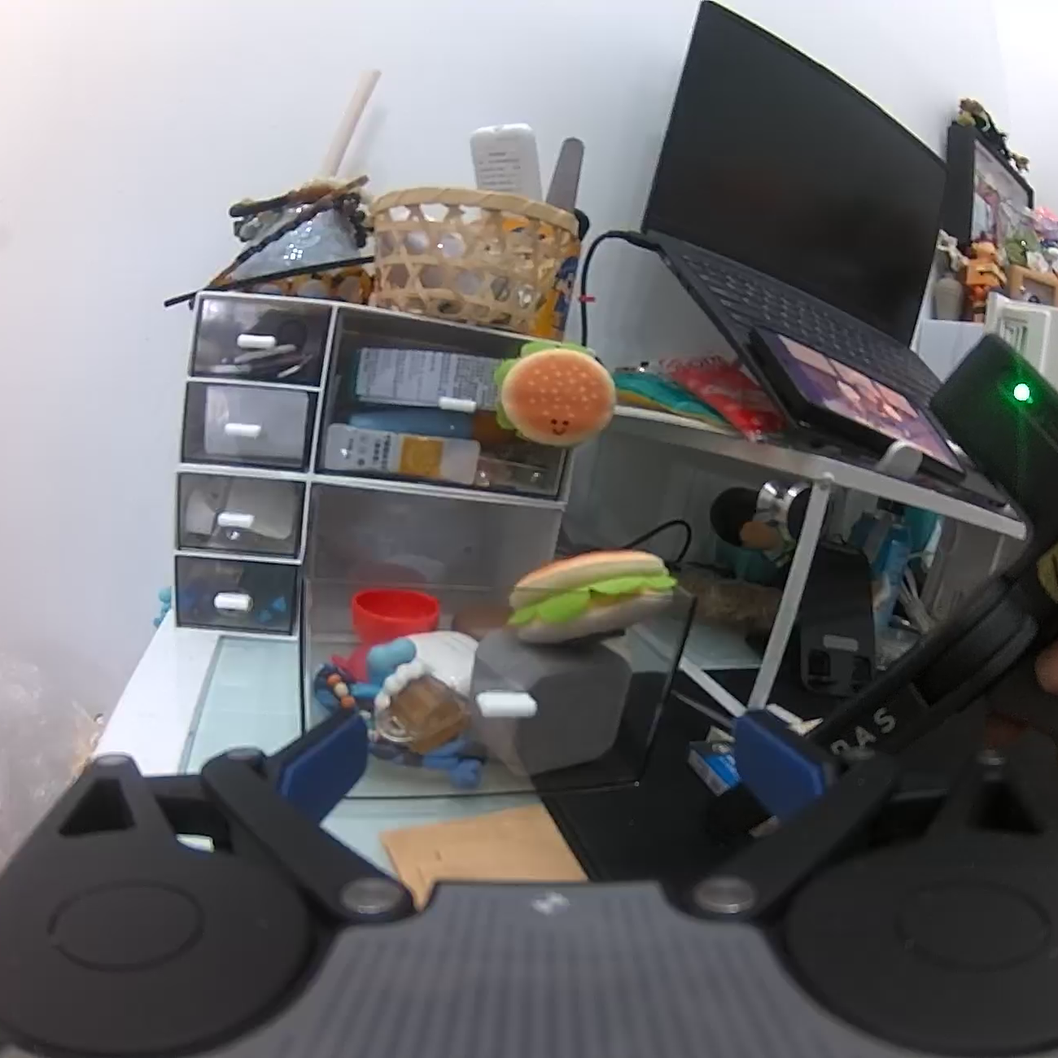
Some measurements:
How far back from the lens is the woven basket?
27.1 cm
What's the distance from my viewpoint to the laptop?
43.9 cm
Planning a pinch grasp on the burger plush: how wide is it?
6.4 cm
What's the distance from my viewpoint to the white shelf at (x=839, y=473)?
28.2 cm
